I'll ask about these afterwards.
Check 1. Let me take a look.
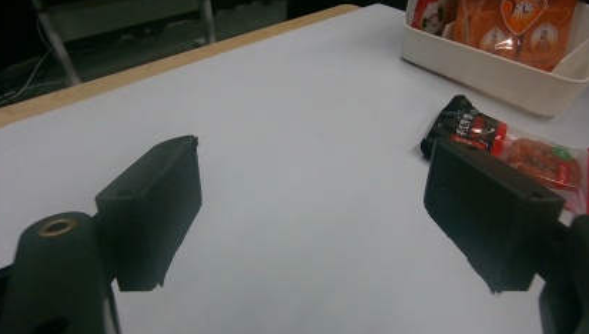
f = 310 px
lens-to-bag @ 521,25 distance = 37.1 centimeters
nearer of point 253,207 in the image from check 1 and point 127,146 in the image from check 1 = point 253,207 in the image from check 1
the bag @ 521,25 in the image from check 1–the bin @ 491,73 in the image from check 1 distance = 7.2 centimeters
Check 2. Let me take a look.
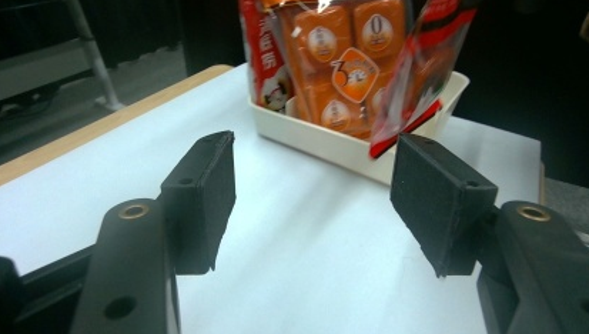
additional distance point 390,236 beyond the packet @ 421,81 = 8.9 centimeters
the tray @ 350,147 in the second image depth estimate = 33.3 centimeters
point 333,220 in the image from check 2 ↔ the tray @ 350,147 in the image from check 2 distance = 8.0 centimeters
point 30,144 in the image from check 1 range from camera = 29.0 centimeters
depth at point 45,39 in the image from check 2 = 175.6 centimeters
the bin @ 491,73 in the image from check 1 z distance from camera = 36.7 centimeters
